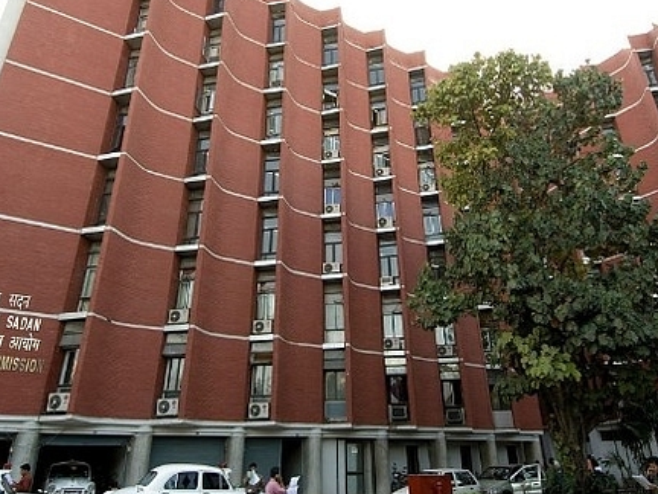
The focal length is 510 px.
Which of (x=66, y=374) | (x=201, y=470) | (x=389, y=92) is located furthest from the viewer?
(x=389, y=92)

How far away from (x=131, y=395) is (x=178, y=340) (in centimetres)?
269

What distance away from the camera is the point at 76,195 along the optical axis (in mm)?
20276

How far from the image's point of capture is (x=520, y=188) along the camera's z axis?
18218 mm

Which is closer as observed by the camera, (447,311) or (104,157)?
(447,311)

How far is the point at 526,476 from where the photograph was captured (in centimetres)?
2133

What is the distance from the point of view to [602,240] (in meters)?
15.0

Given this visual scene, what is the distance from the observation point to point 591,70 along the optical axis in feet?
59.3

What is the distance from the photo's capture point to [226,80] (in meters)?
25.4

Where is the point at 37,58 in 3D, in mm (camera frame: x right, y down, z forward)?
(-11964, -7715, 21048)

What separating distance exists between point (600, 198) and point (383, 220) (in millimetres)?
13817

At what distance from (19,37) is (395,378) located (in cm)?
2202

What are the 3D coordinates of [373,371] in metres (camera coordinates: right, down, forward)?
(2.11, 5.82, 24.07)

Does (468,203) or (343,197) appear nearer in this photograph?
(468,203)

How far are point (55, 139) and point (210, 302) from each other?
8.97 m

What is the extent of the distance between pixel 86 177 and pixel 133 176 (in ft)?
5.90

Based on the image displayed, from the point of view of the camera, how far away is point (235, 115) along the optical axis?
1001 inches

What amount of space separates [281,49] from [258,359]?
1704cm

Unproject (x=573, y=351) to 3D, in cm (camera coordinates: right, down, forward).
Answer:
(663, 283, 1398)

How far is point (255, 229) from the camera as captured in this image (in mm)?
24045

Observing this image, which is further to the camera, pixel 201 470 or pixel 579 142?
pixel 579 142

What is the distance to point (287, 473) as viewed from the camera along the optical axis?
22.9 m

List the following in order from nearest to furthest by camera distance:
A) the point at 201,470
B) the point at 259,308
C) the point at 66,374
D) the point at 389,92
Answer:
the point at 201,470, the point at 66,374, the point at 259,308, the point at 389,92
